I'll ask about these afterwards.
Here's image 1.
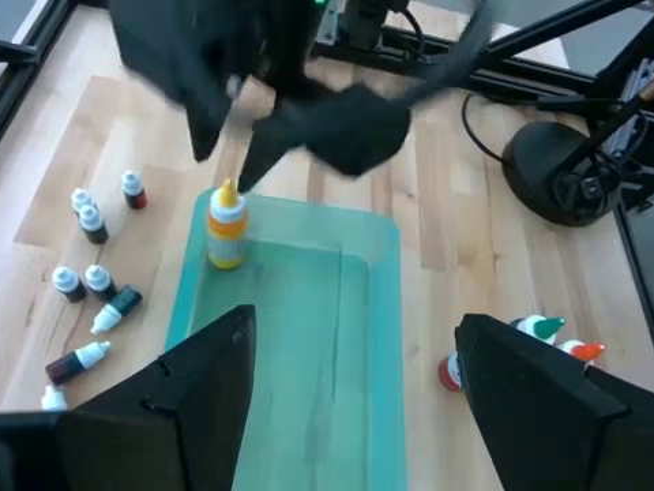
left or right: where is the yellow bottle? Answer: Left.
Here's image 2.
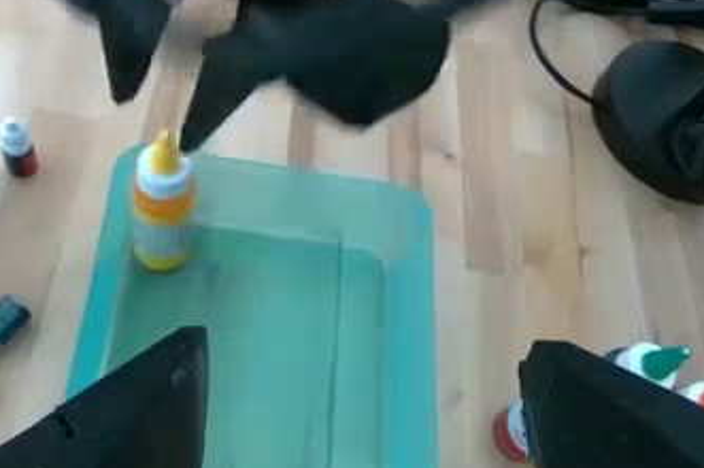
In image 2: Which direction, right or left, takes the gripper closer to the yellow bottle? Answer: Left.
